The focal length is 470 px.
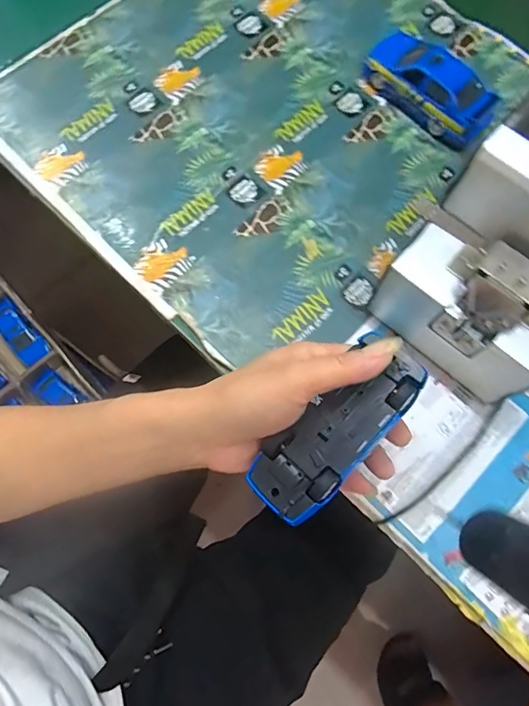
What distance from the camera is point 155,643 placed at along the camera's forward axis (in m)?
0.423

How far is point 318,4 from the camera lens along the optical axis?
0.497 metres

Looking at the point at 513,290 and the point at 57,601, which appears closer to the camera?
the point at 513,290

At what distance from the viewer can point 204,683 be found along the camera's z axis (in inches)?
16.64

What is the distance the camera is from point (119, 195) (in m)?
0.428

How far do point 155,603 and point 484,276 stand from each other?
1.338ft

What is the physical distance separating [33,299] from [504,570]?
1.243 meters

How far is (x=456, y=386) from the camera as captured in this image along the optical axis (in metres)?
0.380

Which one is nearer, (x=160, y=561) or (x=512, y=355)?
(x=512, y=355)

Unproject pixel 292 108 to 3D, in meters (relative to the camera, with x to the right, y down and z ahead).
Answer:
(0.027, -0.238, 0.456)

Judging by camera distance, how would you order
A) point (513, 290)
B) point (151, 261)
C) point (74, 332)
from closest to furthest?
1. point (513, 290)
2. point (151, 261)
3. point (74, 332)

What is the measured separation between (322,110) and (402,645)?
3.302 feet

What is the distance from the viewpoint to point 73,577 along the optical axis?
437 mm

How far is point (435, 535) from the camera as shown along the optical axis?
347 mm

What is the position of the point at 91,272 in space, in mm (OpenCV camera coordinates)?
(-447, -210, 1211)

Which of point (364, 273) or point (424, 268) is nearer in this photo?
point (424, 268)

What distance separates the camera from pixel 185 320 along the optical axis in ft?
1.266

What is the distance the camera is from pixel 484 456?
362mm

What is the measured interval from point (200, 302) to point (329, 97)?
24.9cm

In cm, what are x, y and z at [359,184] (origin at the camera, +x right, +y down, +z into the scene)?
(8.8, -15.6, 43.4)

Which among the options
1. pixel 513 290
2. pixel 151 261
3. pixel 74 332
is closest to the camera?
pixel 513 290

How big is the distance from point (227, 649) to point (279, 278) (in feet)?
1.139

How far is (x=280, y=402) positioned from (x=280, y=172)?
0.845 ft
